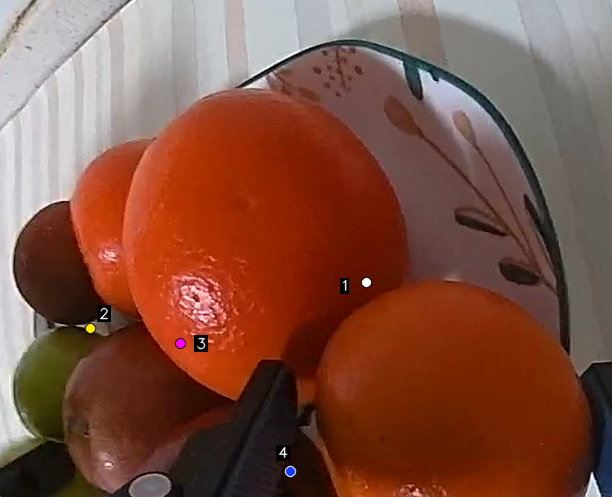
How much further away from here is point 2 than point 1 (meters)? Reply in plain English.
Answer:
Approximately 0.119 metres.
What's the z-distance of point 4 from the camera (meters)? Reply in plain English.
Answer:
Approximately 0.133 metres.
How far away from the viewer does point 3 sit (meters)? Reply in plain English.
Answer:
Estimated at 0.137 metres.
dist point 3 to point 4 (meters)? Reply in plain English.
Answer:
~0.040 metres
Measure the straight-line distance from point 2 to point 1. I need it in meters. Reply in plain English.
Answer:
Best guess: 0.166 metres.
